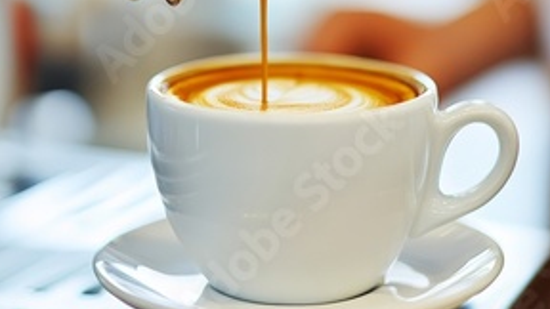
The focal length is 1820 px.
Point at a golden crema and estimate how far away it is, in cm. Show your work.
Pixel: (289, 88)
Edges: (167, 86), (417, 90)
Size in the image = √((417 − 167)² + (90 − 86)²) = 250 px
Physical size ≈ 8.9 cm
Depth = focal length × physical size / size in the image = 1820 × 8.9 / 250 = 64.8 cm
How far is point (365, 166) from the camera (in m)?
0.599
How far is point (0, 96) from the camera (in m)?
0.802
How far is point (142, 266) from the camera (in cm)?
64.0
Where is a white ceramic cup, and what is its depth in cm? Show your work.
Pixel: (312, 184)
Edges: (163, 195), (510, 168)
Size in the image = √((510 − 163)² + (195 − 168)²) = 348 px
Physical size ≈ 11.6 cm
Depth = focal length × physical size / size in the image = 1820 × 11.6 / 348 = 60.7 cm
